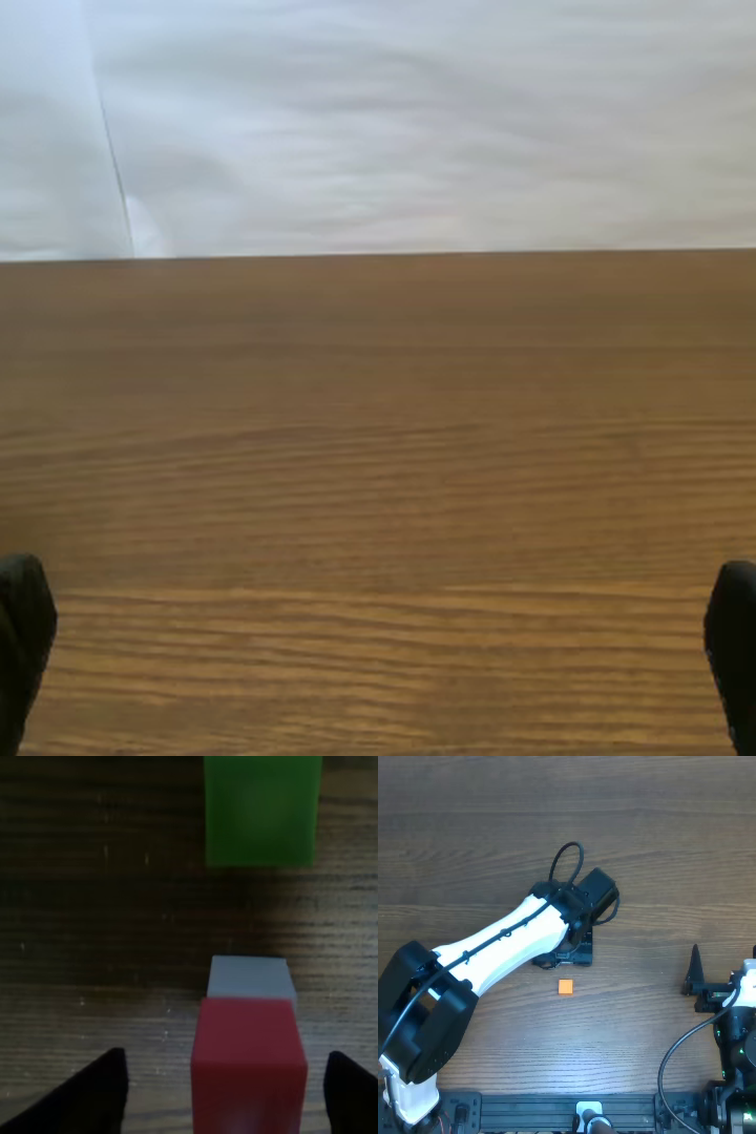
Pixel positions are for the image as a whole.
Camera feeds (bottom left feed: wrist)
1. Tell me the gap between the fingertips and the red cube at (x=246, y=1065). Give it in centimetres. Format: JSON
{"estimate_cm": 2.7}
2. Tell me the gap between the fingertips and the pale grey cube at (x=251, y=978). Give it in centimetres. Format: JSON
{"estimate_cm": 2.9}
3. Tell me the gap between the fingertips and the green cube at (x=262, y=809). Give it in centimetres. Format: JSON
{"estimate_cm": 7.0}
